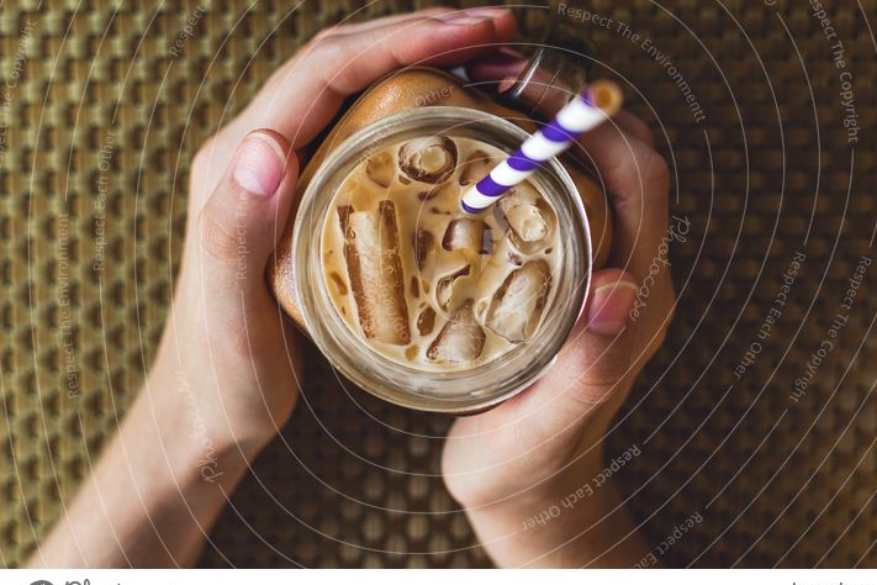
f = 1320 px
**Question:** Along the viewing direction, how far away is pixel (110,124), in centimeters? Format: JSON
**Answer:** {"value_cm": 35.7}

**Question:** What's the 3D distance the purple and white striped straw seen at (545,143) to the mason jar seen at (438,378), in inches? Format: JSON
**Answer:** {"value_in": 2.7}

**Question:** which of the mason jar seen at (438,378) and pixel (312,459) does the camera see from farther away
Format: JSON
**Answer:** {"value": "pixel (312,459)"}

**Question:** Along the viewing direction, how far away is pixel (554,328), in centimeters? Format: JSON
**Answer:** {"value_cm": 31.1}

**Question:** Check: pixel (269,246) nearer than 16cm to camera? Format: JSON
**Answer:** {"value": false}

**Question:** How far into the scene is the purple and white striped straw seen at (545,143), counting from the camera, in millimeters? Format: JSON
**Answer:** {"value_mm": 273}

